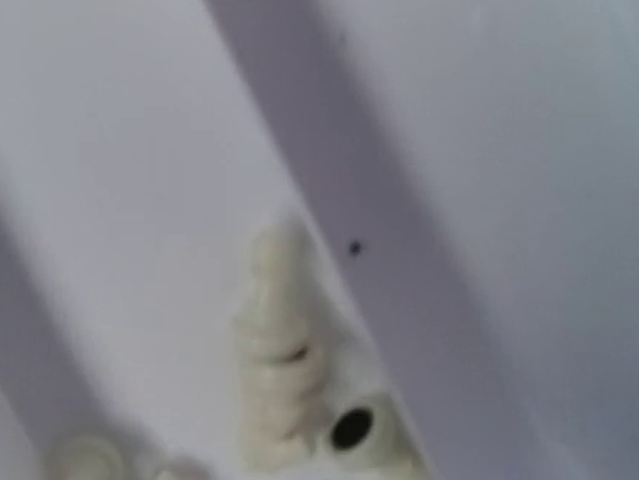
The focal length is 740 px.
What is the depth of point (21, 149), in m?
0.154
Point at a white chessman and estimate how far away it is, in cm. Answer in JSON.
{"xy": [282, 356], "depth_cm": 15.3}
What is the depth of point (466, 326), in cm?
15.3
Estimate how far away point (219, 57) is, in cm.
15.1
